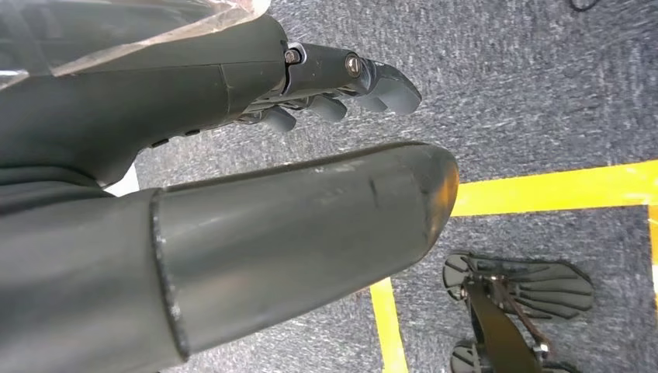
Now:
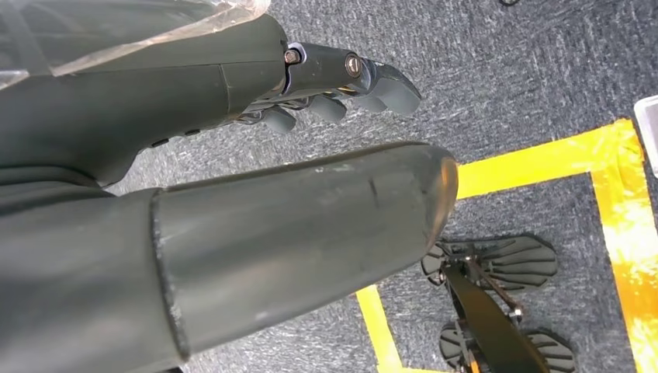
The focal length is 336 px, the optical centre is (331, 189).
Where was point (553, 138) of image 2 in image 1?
[609, 163]
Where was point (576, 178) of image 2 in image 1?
[630, 209]
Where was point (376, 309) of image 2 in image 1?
[389, 313]
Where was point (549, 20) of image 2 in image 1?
[626, 31]
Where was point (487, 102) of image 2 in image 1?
[539, 115]
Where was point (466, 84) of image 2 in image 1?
[518, 93]
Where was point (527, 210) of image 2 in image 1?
[567, 236]
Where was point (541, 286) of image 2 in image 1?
[571, 319]
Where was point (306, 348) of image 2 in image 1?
[314, 339]
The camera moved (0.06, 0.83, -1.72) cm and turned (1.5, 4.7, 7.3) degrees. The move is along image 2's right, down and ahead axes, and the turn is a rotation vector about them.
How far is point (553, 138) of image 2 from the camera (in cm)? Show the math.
Match in image 1: (609, 163)
Lens distortion: small
With the camera's turn undone = (609, 163) rotated by (-1.5, -4.7, -7.3) degrees = (560, 142)
Parallax in x = 560 - 553 = 7 px, too small to triangulate
Depth by eye: about 55.0 cm
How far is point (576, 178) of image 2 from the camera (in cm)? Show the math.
Match in image 1: (630, 209)
Lens distortion: small
With the camera's turn undone = (630, 209) rotated by (-1.5, -4.7, -7.3) degrees = (585, 182)
Parallax in x = 585 - 576 = 9 px, too small to triangulate
Depth by eye: about 54.6 cm
